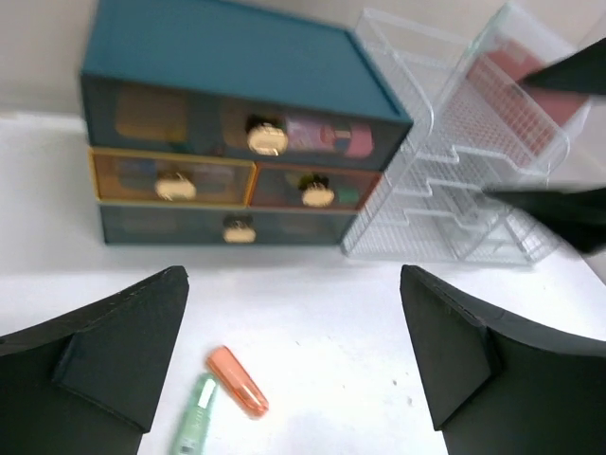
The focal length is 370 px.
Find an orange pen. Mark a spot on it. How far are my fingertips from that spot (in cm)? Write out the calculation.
Where the fingertips would meet: at (291, 273), depth ≈ 14.9 cm
Orange pen: at (222, 362), depth ≈ 39.7 cm
Forward = object depth − fingertip depth = 39.7 − 14.9 = 24.8 cm
Right of the fingertips ≈ -8.4 cm
Down from the fingertips ≈ 12.3 cm
Total distance = √(forward² + right² + down²) = √(24.8² + (-8.4)² + 12.3²) = 28.9 cm
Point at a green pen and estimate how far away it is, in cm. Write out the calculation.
Position in the image: (190, 438)
Edge pixels: (185, 412), (209, 419)
Span in the image = √((209 − 185)² + (419 − 412)²) = 25 px
Real span ≈ 2.5 cm
Depth = focal length × real span / span in the image = 370 × 2.5 / 25 = 37.0 cm
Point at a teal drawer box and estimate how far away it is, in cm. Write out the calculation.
Position in the image: (215, 78)
Edge pixels: (82, 66), (394, 95)
Span in the image = √((394 − 82)² + (95 − 66)²) = 313 px
Real span ≈ 31.9 cm
Depth = focal length × real span / span in the image = 370 × 31.9 / 313 = 37.7 cm
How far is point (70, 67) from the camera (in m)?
0.560
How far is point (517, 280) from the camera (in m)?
0.660
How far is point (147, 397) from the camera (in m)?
0.111
